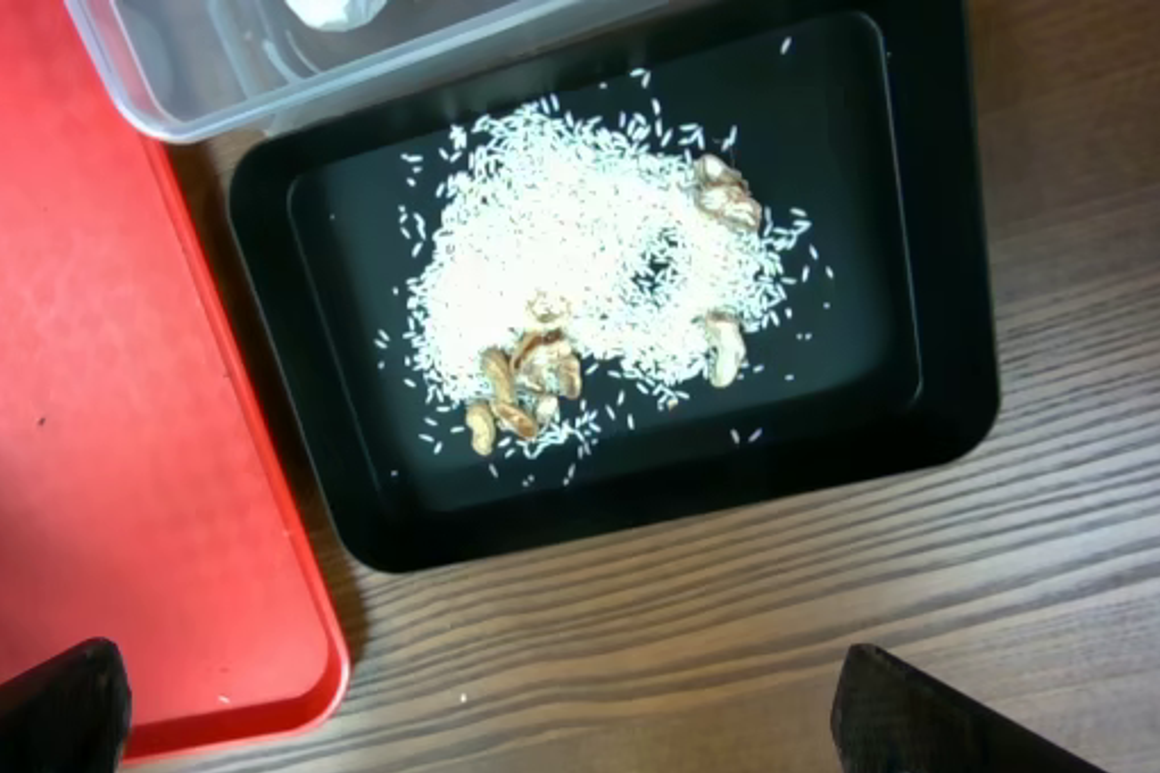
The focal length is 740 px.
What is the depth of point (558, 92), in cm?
29.6
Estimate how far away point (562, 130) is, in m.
0.300
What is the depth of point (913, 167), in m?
0.286
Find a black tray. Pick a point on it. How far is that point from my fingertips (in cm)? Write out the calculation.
Where the fingertips would meet: at (478, 678), depth ≈ 9.5 cm
Black tray: at (847, 105), depth ≈ 28.7 cm
Forward = object depth − fingertip depth = 28.7 − 9.5 = 19.2 cm
Right of the fingertips ≈ 14.4 cm
Down from the fingertips ≈ -15.3 cm
Straight-line distance = √(forward² + right² + down²) = √(19.2² + 14.4² + (-15.3)²) = 28.5 cm
